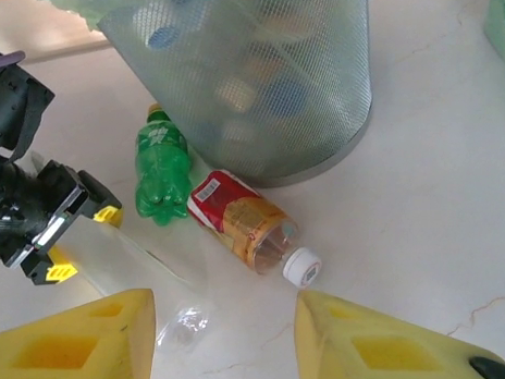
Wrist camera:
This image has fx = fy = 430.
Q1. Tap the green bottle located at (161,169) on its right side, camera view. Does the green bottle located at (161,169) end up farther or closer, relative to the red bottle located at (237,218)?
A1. Farther

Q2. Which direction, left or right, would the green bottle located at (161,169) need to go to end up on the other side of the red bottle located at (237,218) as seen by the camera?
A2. Right

